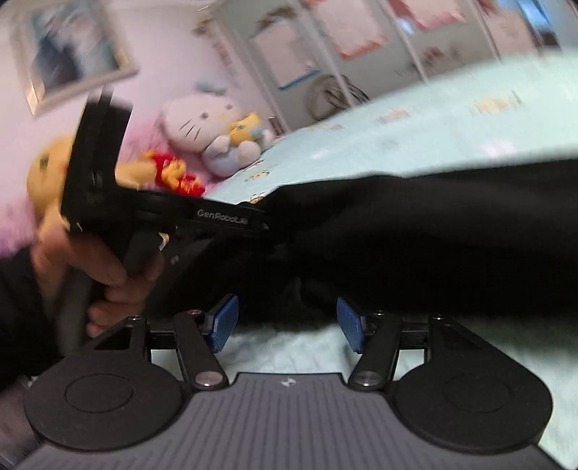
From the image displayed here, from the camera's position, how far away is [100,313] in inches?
5.44

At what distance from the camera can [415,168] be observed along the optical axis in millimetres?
321

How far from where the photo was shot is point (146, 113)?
1216 mm

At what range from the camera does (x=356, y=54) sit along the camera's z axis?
1.738m

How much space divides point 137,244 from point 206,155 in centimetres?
119.7

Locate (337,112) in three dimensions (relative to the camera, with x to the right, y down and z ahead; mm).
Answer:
(399, -1057, 2100)

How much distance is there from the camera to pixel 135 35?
3.877 ft

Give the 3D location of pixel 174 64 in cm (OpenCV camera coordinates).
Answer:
(-78.7, -116.8, 142.3)

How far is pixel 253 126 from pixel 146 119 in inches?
22.88

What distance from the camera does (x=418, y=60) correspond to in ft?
5.087

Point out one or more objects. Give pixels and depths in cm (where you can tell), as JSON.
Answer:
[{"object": "bed cover", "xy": [289, 346], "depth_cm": 17.3}, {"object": "black garment", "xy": [433, 235]}]

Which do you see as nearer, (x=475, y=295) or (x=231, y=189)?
(x=475, y=295)

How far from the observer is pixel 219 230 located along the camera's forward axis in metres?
0.167

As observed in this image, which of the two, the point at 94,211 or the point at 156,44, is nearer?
the point at 94,211

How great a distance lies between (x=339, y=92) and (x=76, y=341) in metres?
2.315

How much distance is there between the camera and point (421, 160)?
13.14 inches

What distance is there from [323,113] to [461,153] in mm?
2099

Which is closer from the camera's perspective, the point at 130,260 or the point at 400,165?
the point at 130,260
